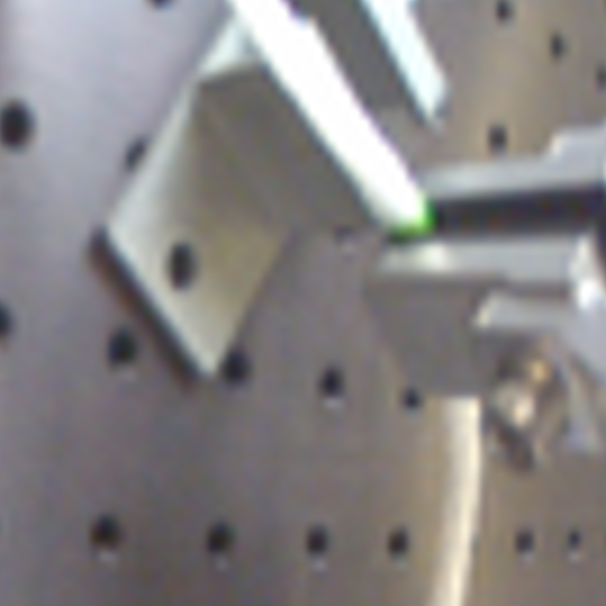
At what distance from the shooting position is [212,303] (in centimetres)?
17.1

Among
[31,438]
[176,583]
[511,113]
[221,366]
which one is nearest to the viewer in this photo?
[31,438]

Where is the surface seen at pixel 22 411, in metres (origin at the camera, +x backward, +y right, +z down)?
(-0.150, -0.046, 0.013)

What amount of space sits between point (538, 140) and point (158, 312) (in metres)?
0.123

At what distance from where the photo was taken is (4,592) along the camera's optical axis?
148 mm

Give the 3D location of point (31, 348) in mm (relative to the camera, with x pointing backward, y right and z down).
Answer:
(-151, -44, 6)

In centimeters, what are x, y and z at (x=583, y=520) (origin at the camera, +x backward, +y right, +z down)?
(-26.5, 8.1, 4.7)

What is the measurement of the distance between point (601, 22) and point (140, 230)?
0.540 ft

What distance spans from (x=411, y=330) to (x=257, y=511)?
0.207 feet

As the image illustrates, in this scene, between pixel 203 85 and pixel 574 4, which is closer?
pixel 203 85

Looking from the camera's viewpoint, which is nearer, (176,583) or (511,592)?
(176,583)

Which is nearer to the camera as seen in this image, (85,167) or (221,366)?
(85,167)

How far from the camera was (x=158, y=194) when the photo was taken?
0.163 m

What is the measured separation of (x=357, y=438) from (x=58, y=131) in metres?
0.083

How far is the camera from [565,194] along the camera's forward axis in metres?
0.122

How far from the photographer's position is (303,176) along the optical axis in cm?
16.6

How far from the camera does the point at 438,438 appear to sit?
220 millimetres

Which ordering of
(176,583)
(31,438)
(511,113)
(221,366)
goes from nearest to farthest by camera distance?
(31,438)
(176,583)
(221,366)
(511,113)

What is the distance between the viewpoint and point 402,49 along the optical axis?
165 mm

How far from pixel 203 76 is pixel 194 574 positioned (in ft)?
0.226

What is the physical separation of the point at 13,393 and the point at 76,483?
0.67 inches

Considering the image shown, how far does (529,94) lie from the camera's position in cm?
24.1

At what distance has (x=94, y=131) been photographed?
0.158 metres
